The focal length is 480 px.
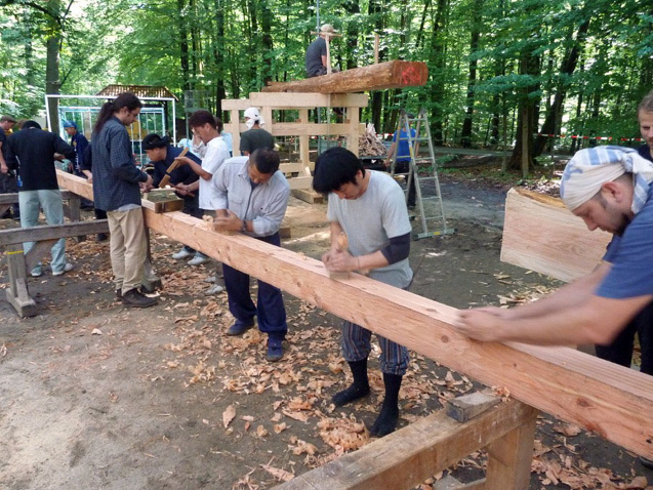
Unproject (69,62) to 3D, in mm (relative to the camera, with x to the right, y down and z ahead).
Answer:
(-14015, -9970, 26031)

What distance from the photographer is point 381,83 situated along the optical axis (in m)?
6.09

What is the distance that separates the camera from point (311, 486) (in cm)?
129

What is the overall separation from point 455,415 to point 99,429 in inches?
98.3

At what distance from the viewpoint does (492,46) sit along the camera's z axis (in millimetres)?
12346

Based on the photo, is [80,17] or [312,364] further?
[80,17]

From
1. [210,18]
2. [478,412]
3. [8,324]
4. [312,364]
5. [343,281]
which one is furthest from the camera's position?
[210,18]

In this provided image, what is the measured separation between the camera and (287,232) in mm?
7669

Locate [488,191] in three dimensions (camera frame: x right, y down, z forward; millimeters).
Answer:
(4229, -1406, 12464)

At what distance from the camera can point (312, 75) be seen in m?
8.51

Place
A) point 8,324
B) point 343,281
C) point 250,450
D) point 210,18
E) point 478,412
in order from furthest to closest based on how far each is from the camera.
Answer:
point 210,18 → point 8,324 → point 250,450 → point 343,281 → point 478,412

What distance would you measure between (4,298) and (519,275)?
6124 millimetres

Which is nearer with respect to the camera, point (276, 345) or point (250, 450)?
point (250, 450)

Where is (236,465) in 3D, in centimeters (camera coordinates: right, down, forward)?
(-53, 130, 281)

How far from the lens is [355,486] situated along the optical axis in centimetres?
130

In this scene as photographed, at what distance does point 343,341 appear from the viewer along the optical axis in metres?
3.13

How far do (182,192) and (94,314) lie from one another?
183 cm

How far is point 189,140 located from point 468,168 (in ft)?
34.1

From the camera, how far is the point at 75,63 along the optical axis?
2012cm

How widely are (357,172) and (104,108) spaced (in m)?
3.18

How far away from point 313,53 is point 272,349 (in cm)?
611

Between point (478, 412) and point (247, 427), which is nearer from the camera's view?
point (478, 412)

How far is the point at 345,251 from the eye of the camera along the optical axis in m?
2.54
